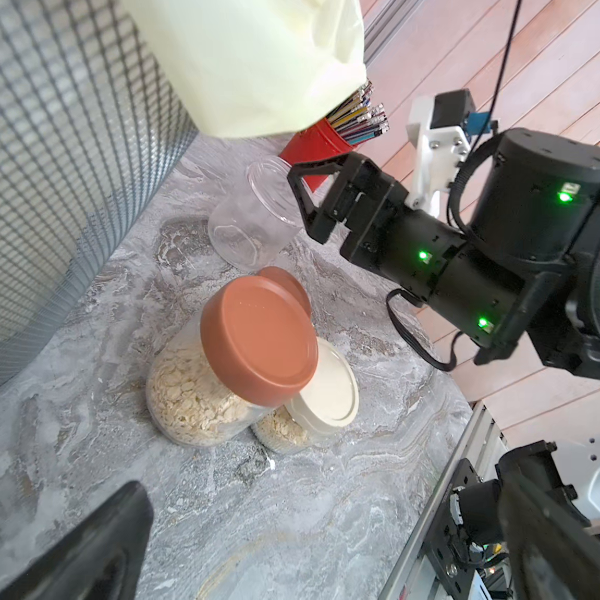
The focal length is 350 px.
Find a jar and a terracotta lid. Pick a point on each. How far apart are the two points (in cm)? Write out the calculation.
Jar: at (240, 359), depth: about 19.9 cm
Terracotta lid: at (258, 333), depth: about 21.8 cm
Gap in the image plane: about 1.3 cm
Depth gap = 21.8 - 19.9 = 1.9 cm
Total distance = sqrt(gap in the image plane^2 + depth gap^2) = sqrt(1.3^2 + 1.9^2) = 2.3 cm
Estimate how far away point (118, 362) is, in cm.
26.1
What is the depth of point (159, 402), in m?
0.240
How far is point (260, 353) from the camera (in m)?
0.211
